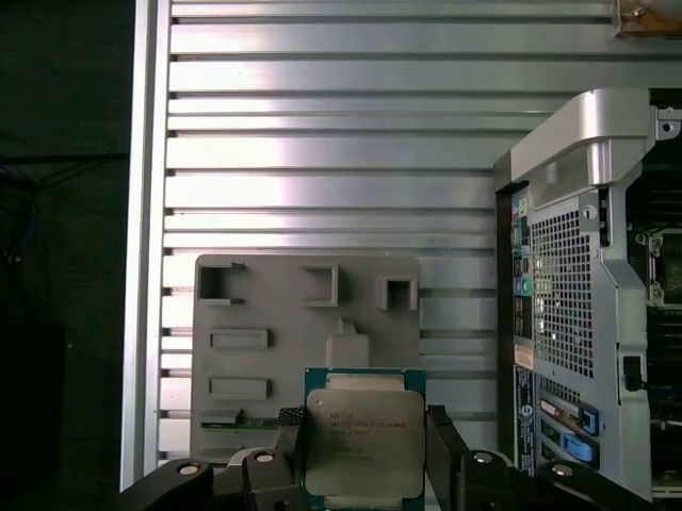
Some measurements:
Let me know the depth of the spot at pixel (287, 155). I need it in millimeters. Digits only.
424
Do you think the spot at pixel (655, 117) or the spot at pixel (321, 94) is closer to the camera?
spot at pixel (655, 117)
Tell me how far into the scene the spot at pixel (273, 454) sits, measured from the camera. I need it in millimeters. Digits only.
111
